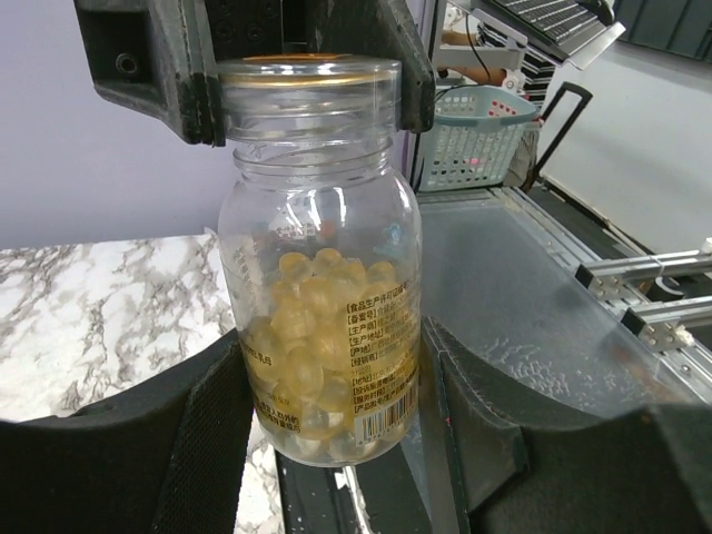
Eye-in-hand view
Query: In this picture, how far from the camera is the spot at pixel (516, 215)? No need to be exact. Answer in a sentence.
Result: Looking through the camera, the spot at pixel (516, 215) is about 0.88 metres away.
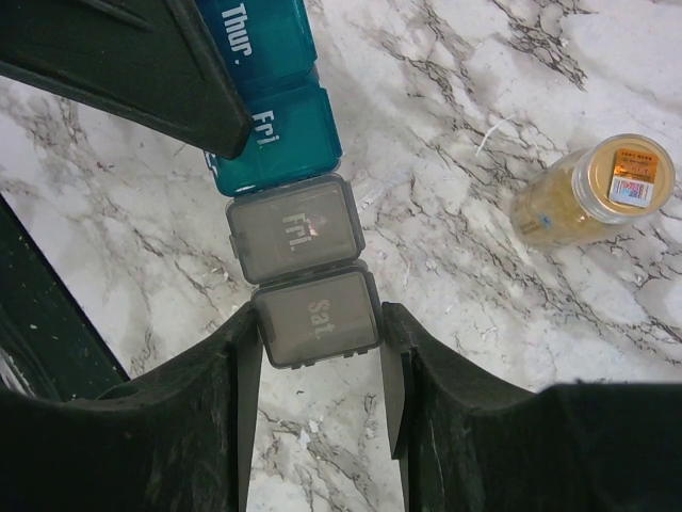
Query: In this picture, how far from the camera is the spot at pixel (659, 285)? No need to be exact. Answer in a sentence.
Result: Looking through the camera, the spot at pixel (659, 285) is about 0.27 metres away.
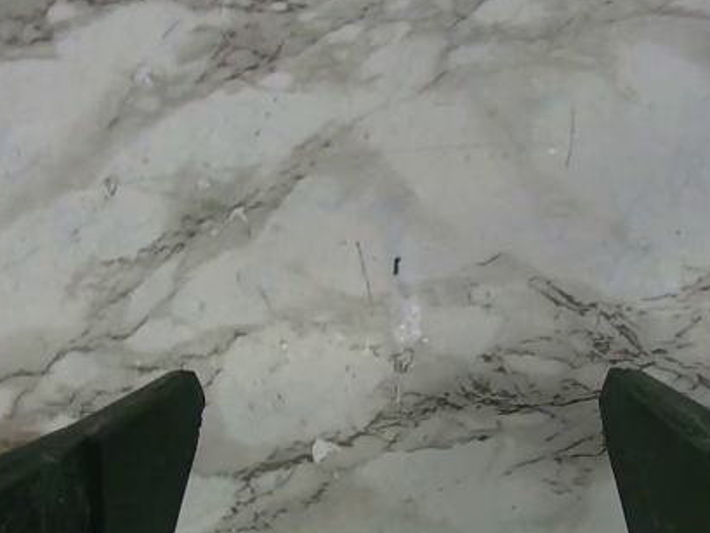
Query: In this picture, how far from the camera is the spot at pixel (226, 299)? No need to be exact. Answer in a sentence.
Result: Looking through the camera, the spot at pixel (226, 299) is about 0.26 metres away.
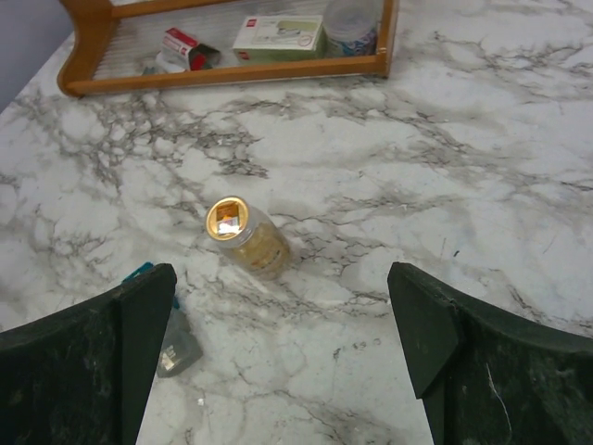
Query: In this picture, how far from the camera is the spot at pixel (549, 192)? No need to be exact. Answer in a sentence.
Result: Looking through the camera, the spot at pixel (549, 192) is about 0.31 metres away.
